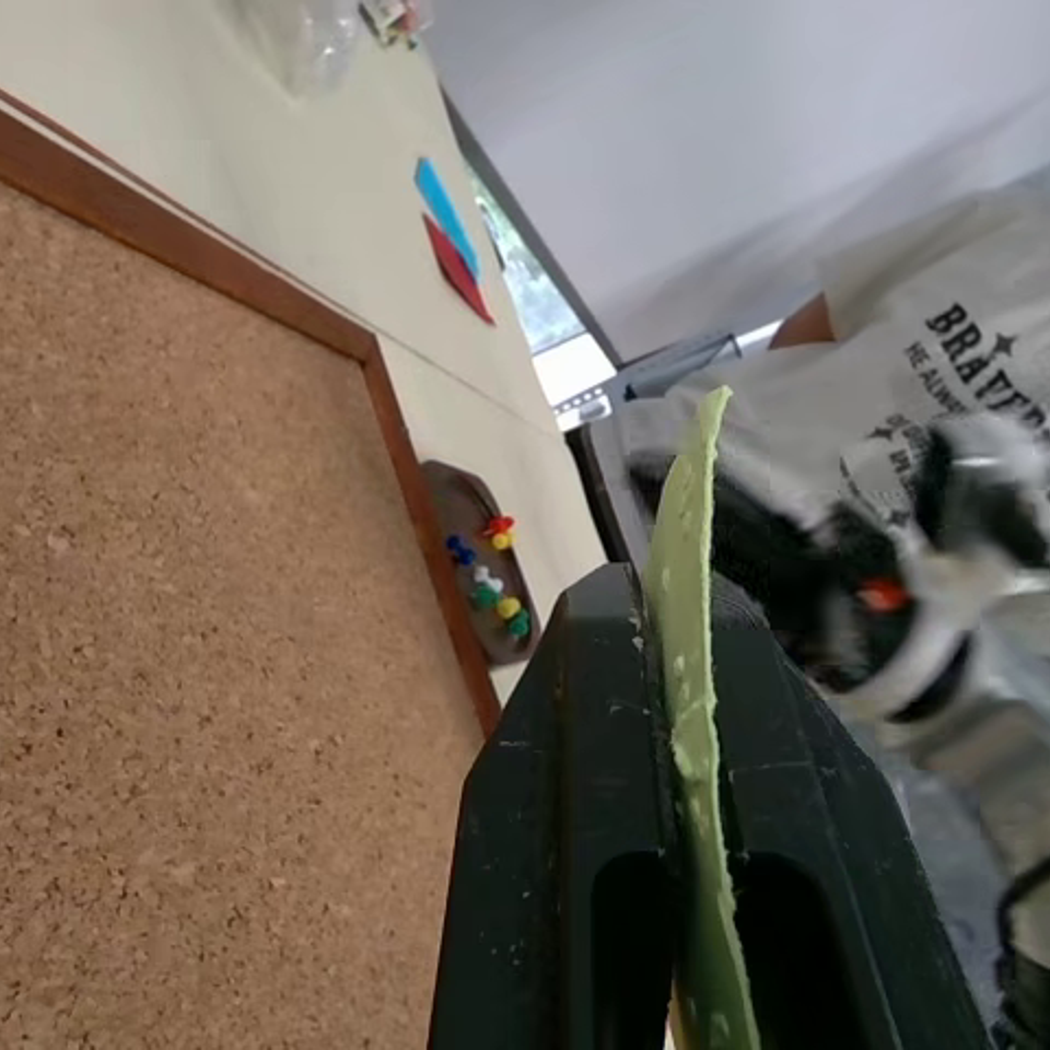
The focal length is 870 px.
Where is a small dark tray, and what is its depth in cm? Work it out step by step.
Pixel: (464, 504)
Edge pixels: (451, 467), (519, 659)
Size in the image = sqrt((519 - 451)^2 + (659 - 467)^2) = 204 px
Physical size ≈ 8.9 cm
Distance = focal length * physical size / size in the image = 870 * 8.9 / 204 = 38.0 cm
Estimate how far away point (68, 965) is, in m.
0.12
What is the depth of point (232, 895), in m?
0.16
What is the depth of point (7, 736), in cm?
12.8
